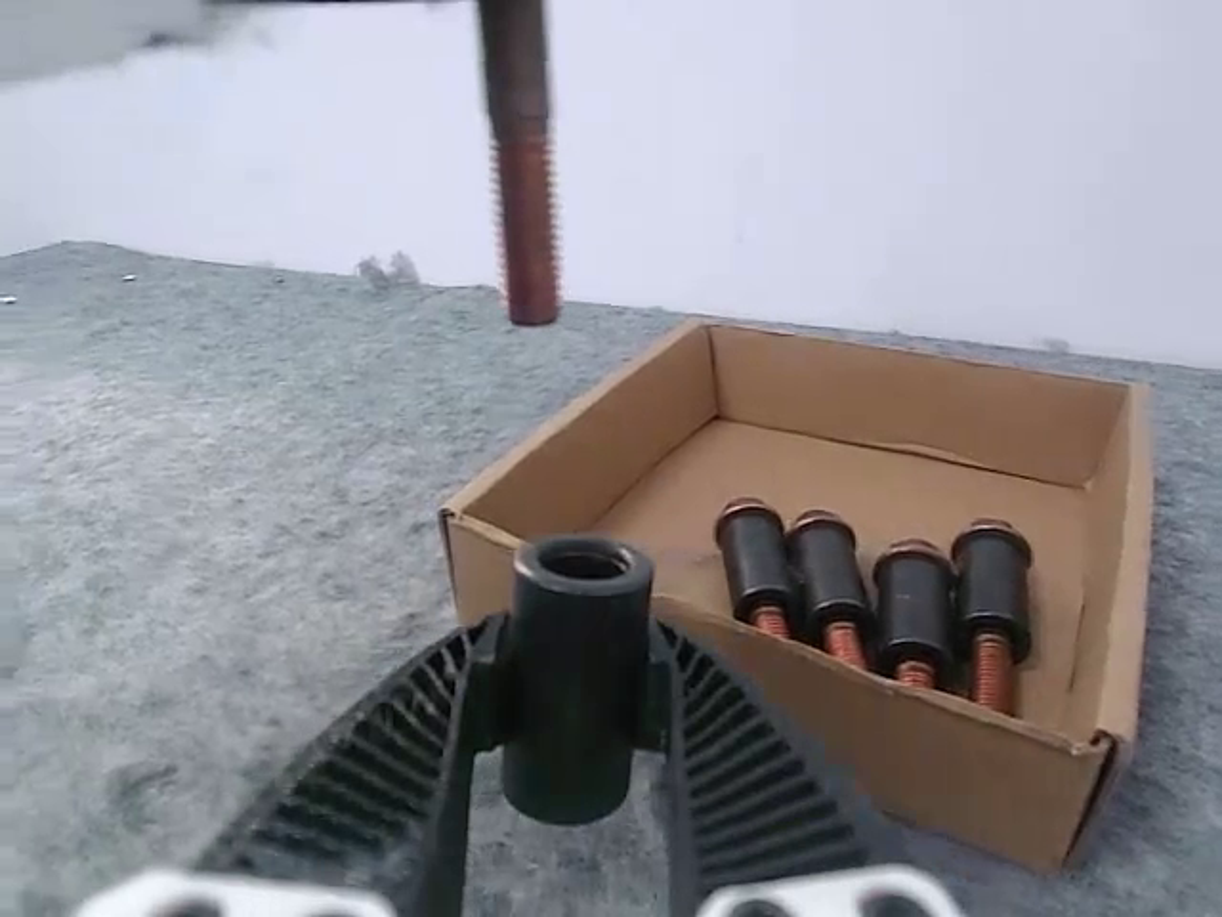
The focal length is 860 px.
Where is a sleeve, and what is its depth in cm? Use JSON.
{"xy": [579, 612], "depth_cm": 10.9}
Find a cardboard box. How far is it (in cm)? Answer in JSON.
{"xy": [898, 409], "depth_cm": 30.4}
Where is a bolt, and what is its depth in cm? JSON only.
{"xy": [522, 172], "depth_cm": 11.6}
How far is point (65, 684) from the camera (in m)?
0.229
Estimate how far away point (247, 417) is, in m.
0.366
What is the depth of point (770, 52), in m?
0.379
